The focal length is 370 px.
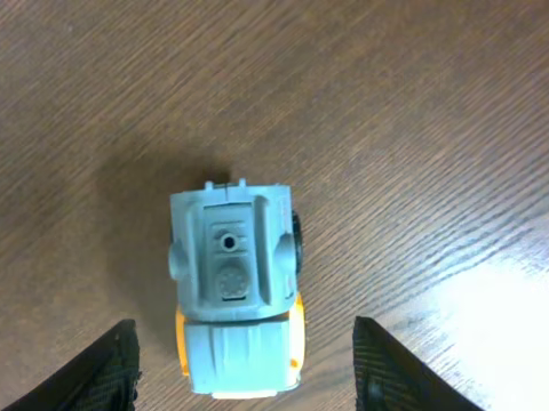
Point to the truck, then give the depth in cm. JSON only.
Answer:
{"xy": [238, 274], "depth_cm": 13.3}

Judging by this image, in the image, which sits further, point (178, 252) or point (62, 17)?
point (62, 17)

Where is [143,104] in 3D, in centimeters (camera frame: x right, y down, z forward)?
(-7.2, -5.6, 19.8)

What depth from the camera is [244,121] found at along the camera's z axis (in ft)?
0.663

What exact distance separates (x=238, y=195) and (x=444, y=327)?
149 mm

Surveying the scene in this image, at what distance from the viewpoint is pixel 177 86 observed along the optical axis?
199 millimetres

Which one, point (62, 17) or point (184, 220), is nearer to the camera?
point (184, 220)

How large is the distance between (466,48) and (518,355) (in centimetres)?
17.0

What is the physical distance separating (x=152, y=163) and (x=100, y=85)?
5.3 centimetres

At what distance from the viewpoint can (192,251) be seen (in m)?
0.134

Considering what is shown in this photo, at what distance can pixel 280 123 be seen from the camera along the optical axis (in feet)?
0.668

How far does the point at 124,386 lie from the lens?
0.267 feet

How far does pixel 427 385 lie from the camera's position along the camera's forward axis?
6.6 centimetres

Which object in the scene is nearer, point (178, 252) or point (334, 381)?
point (178, 252)

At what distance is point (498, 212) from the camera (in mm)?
214

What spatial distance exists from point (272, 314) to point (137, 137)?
12.3 cm

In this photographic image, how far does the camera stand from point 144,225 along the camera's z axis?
199 mm

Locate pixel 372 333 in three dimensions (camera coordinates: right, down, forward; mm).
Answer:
(21, 28, 85)
